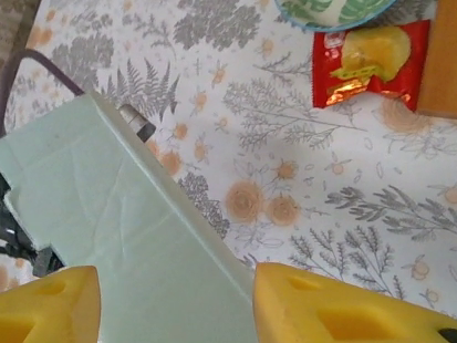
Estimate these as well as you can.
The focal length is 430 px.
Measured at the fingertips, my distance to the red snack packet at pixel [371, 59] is 335 mm.
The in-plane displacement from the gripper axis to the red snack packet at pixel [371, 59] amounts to 172 mm to the right and 38 mm down.
